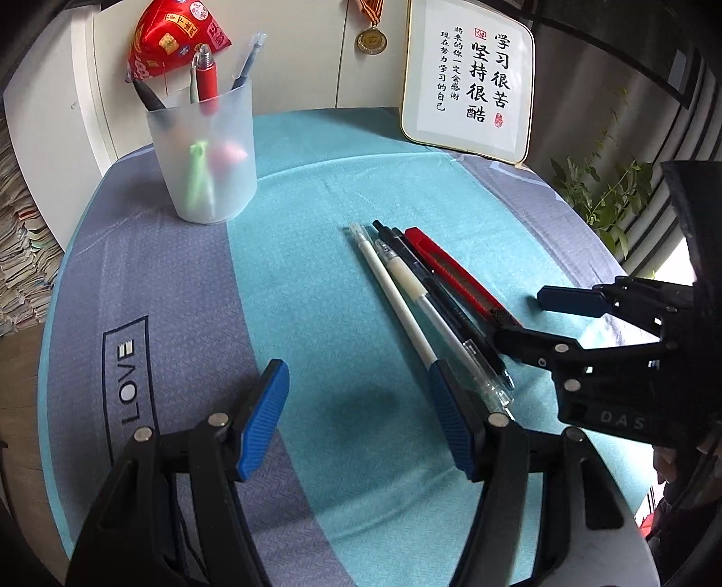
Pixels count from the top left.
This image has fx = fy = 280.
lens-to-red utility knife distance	17.2 centimetres.
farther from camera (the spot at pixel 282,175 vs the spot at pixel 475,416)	The spot at pixel 282,175.
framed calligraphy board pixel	469,81
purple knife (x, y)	Not visible.
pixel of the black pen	446,302
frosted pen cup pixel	208,158
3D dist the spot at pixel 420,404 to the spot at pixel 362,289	7.4 centimetres.
